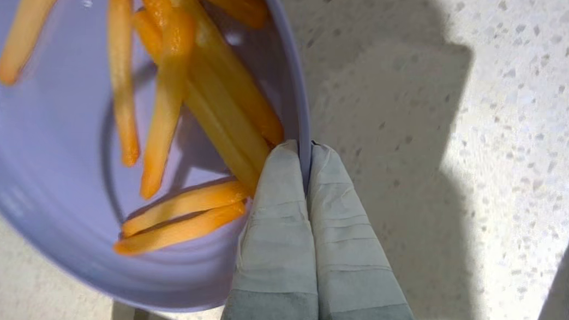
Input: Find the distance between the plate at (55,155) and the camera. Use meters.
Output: 0.192m
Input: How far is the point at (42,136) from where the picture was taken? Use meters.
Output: 0.189m
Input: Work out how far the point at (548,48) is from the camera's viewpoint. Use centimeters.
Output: 13.9cm
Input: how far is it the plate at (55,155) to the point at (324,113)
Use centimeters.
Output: 15.1cm
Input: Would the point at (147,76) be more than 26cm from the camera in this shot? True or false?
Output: False
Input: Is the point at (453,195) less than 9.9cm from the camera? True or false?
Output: False
